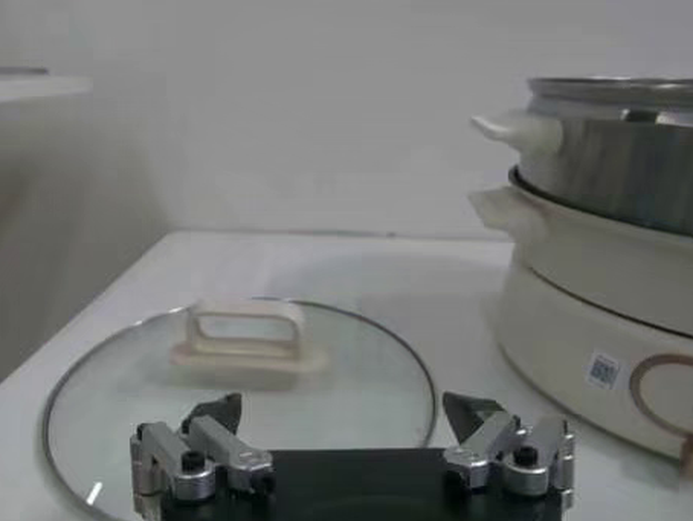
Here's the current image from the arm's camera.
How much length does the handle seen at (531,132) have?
approx. 50 millimeters
